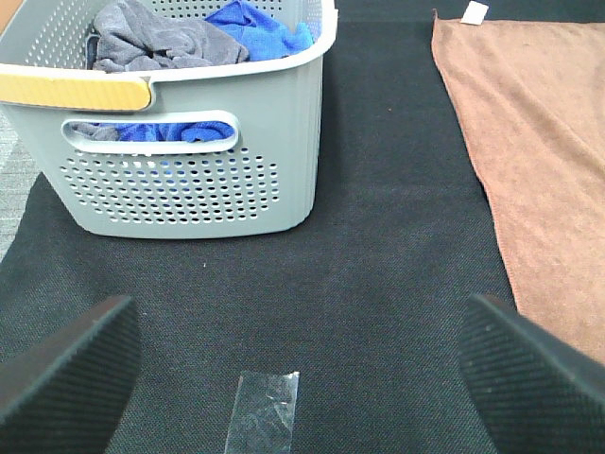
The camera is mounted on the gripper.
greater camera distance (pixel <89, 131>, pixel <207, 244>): pixel <207, 244>
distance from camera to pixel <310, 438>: 33 centimeters
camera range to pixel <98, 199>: 39 centimeters
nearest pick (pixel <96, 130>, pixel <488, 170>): pixel <96, 130>
